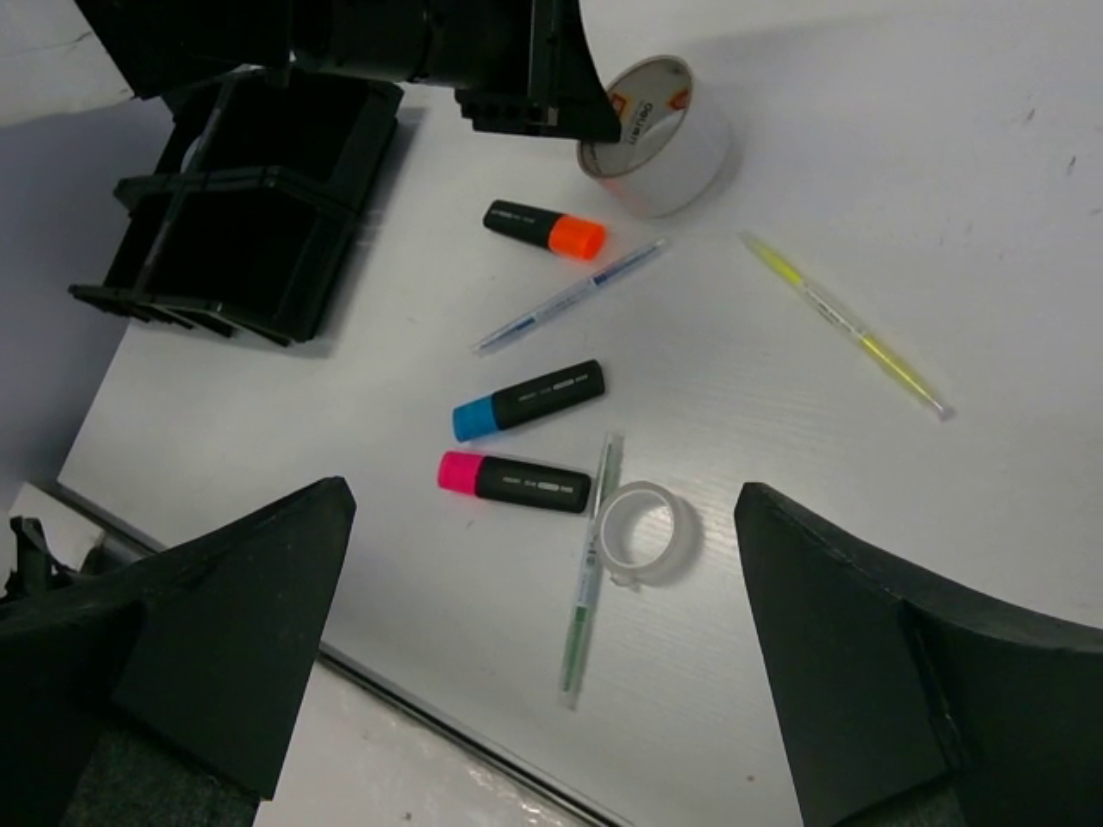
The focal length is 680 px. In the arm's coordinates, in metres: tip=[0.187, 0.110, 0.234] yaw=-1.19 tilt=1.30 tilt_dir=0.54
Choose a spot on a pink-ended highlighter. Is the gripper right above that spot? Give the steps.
Pink-ended highlighter: at (519, 485)
Spot straight below the gripper: (784, 599)
Error right in the image ≈ -0.143 m
Error up in the image ≈ 0.073 m
Image right, in the arm's axes = (cos(yaw), sin(yaw)) = (cos(-1.19), sin(-1.19)) = (0.372, -0.928)
Image up, in the arm's axes = (-sin(yaw), cos(yaw)) = (0.928, 0.372)
Move = error right × image right + error up × image up = -0.143 × (0.372, -0.928) + 0.073 × (0.928, 0.372) = (0.015, 0.160) m
New position = tip + move = (0.187, 0.110) + (0.015, 0.160) = (0.202, 0.270) m
Distance to move = √(0.015² + 0.160²) = 0.161 m
Lined up (within 0.02 m)? 0.161 ≥ 0.02, so no
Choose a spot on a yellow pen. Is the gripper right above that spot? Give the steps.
Yellow pen: at (845, 326)
Spot straight below the gripper: (784, 599)
Error right in the image ≈ 0.049 m
Error up in the image ≈ 0.136 m
Image right, in the arm's axes = (cos(yaw), sin(yaw)) = (cos(-1.19), sin(-1.19)) = (0.372, -0.928)
Image up, in the arm's axes = (-sin(yaw), cos(yaw)) = (0.928, 0.372)
Move = error right × image right + error up × image up = 0.049 × (0.372, -0.928) + 0.136 × (0.928, 0.372) = (0.144, 0.005) m
New position = tip + move = (0.187, 0.110) + (0.144, 0.005) = (0.331, 0.115) m
Distance to move = √(0.144² + 0.005²) = 0.144 m
Lined up (within 0.02 m)? 0.144 ≥ 0.02, so no
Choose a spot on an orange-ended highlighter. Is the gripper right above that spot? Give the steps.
Orange-ended highlighter: at (543, 226)
Spot straight below the gripper: (784, 599)
Error right in the image ≈ -0.126 m
Error up in the image ≈ 0.252 m
Image right, in the arm's axes = (cos(yaw), sin(yaw)) = (cos(-1.19), sin(-1.19)) = (0.372, -0.928)
Image up, in the arm's axes = (-sin(yaw), cos(yaw)) = (0.928, 0.372)
Move = error right × image right + error up × image up = -0.126 × (0.372, -0.928) + 0.252 × (0.928, 0.372) = (0.187, 0.211) m
New position = tip + move = (0.187, 0.110) + (0.187, 0.211) = (0.374, 0.321) m
Distance to move = √(0.187² + 0.211²) = 0.282 m
Lined up (within 0.02 m)? 0.282 ≥ 0.02, so no
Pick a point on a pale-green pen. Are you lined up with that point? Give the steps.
Pale-green pen: at (586, 595)
Spot straight below the gripper: (784, 599)
Error right in the image ≈ -0.106 m
Error up in the image ≈ 0.008 m
Image right, in the arm's axes = (cos(yaw), sin(yaw)) = (cos(-1.19), sin(-1.19)) = (0.372, -0.928)
Image up, in the arm's axes = (-sin(yaw), cos(yaw)) = (0.928, 0.372)
Move = error right × image right + error up × image up = -0.106 × (0.372, -0.928) + 0.008 × (0.928, 0.372) = (-0.032, 0.101) m
New position = tip + move = (0.187, 0.110) + (-0.032, 0.101) = (0.155, 0.211) m
Distance to move = √((-0.032)² + 0.101²) = 0.106 m
Lined up (within 0.02 m)? 0.106 ≥ 0.02, so no
